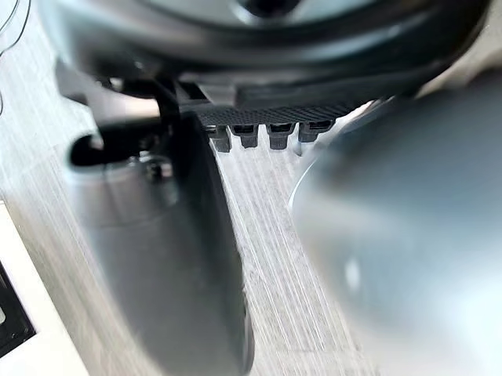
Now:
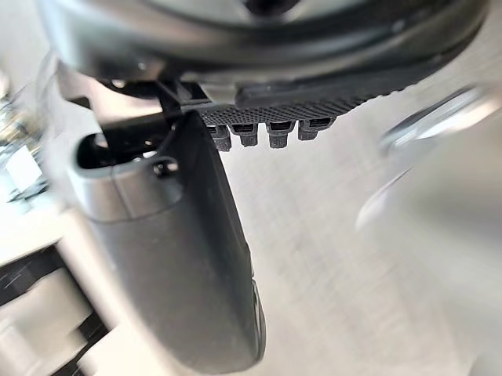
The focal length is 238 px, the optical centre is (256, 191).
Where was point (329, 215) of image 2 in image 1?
[246, 211]
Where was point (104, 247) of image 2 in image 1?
on the gripper
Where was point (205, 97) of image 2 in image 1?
on the gripper
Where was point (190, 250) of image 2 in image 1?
on the gripper
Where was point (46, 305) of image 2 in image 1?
out of view
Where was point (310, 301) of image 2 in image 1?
hidden
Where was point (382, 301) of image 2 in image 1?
[291, 293]
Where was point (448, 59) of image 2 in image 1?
on the gripper
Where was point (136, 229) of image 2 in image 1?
on the gripper
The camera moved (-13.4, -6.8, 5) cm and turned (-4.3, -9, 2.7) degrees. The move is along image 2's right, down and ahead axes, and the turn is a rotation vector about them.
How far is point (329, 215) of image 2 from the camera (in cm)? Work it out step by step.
Match in image 1: (246, 211)
Lens distortion: small
Without the rotation = (246, 211) rotated by (4.3, 9, -2.7) degrees = (284, 193)
Parallax in x = 284 - 329 = -45 px
Pixels from centre = 284 - 256 = 28 px
Depth = (focal length * move right - pixels from centre * move ahead) / parallax = (238 * (-13.4) - 28 * 5) / (-45) = (-3189.2 - 140) / (-45) = -3329.2 / (-45) = 74.0 cm
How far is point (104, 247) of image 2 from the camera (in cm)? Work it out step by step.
Match in image 1: it moves with the camera, so can't triangulate
Estimated depth: about 5.5 cm
